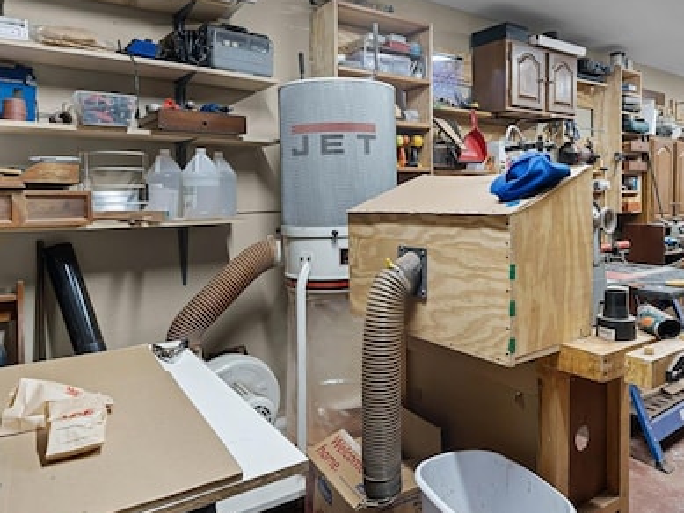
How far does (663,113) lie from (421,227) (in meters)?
5.40

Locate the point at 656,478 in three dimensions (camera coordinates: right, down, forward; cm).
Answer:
(148, 104, 238)

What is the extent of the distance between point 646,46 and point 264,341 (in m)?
4.59

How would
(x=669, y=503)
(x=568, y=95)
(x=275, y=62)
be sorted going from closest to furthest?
(x=669, y=503), (x=275, y=62), (x=568, y=95)

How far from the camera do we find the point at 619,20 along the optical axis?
4006 mm

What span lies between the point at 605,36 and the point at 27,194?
4628 mm

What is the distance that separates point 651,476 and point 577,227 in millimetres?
1654

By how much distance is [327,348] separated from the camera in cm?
270

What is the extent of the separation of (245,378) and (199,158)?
1.10 m

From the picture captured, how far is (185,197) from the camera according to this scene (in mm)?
2705

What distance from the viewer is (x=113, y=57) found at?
2353mm

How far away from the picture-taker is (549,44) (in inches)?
149

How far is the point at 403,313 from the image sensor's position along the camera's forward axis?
5.45 ft

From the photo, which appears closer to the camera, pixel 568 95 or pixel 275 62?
pixel 275 62

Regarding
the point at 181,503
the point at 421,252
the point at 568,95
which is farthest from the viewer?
the point at 568,95

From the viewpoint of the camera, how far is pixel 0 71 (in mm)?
2403

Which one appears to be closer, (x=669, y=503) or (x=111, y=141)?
(x=669, y=503)

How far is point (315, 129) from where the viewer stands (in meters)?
2.42

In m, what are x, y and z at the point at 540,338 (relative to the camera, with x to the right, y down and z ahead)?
(0.55, 0.22, 1.40)

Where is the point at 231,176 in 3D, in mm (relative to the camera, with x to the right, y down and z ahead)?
(-565, -428, 2804)

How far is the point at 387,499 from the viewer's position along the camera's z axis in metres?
1.69

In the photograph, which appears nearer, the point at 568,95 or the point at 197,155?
the point at 197,155

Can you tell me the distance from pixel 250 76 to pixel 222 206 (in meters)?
0.68
